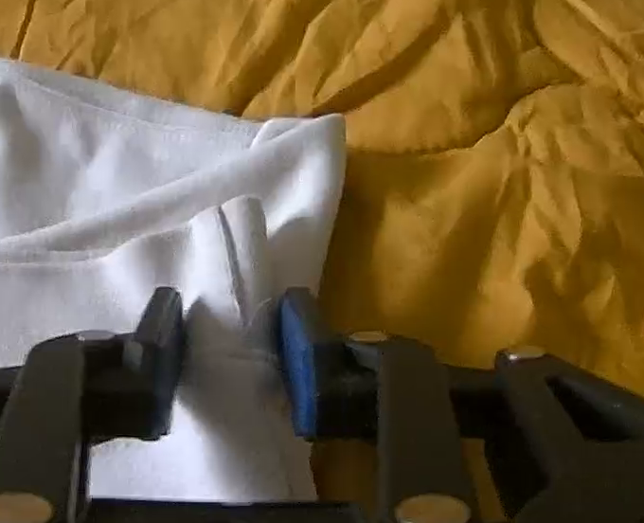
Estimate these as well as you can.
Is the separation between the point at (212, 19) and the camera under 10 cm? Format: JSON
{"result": false}
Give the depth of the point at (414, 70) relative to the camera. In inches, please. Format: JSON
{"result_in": 9.4}
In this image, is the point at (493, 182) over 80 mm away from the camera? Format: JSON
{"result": true}
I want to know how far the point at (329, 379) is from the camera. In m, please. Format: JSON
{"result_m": 0.098}
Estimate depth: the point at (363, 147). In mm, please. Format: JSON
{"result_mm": 221}
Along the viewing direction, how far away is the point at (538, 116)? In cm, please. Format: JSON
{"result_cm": 22.3}
